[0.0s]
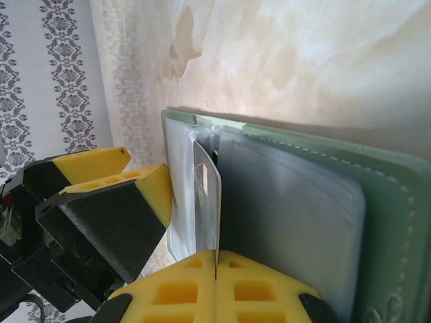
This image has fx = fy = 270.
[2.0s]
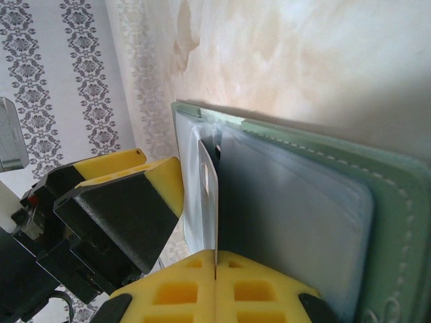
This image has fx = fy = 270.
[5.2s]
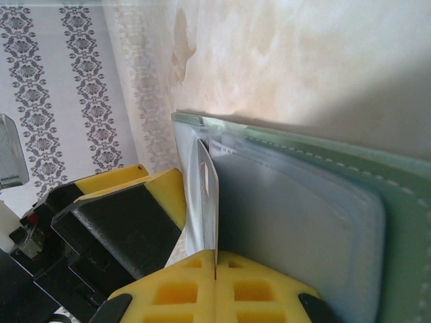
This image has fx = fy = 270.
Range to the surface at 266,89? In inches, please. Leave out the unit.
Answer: 2.8
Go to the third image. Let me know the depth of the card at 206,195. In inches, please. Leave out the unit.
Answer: 4.6
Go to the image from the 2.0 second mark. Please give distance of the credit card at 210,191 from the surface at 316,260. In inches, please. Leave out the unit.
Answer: 2.0
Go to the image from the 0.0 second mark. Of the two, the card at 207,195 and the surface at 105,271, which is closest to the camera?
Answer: card at 207,195
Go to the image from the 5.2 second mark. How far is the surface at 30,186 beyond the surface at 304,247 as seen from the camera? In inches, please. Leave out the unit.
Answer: 21.0
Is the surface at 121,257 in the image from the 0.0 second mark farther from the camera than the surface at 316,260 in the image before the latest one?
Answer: Yes
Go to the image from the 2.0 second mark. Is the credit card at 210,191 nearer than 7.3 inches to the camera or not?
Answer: Yes
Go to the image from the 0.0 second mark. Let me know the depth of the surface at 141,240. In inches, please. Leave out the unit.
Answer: 5.7
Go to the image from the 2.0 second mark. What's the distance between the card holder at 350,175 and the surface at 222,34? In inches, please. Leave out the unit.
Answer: 2.7
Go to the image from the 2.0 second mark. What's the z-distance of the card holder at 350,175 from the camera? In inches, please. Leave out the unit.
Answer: 2.1
